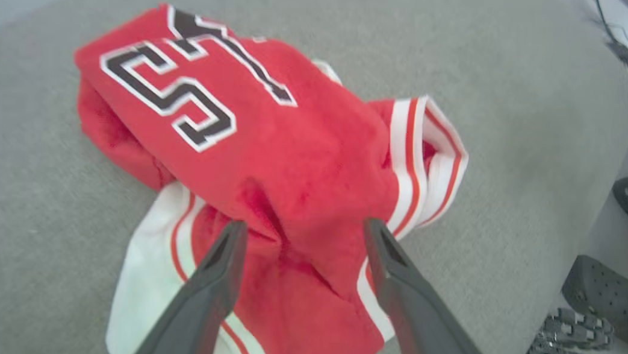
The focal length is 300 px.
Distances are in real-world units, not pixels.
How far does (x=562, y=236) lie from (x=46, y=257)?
37.1cm

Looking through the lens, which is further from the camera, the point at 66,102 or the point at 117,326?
the point at 66,102

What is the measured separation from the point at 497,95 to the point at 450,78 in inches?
1.98

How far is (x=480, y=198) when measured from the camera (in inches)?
9.20

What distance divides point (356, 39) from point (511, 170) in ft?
0.57

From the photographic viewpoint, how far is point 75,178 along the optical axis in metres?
0.18

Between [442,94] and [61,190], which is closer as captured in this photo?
[61,190]

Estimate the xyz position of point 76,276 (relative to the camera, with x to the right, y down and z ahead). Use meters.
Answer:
(-0.132, 0.055, 0.159)

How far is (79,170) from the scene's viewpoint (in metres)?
0.18

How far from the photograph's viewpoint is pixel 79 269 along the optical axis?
16.0 cm

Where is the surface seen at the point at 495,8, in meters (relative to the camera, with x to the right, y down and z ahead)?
(0.203, -0.188, 0.326)

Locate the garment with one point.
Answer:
[298,149]

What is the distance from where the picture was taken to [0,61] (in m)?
0.20

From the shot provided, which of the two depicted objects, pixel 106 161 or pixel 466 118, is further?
pixel 466 118

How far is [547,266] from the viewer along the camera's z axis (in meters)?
0.23

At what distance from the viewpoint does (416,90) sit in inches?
9.92

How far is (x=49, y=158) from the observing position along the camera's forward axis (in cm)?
17.8

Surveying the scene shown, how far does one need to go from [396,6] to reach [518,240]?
0.24 metres
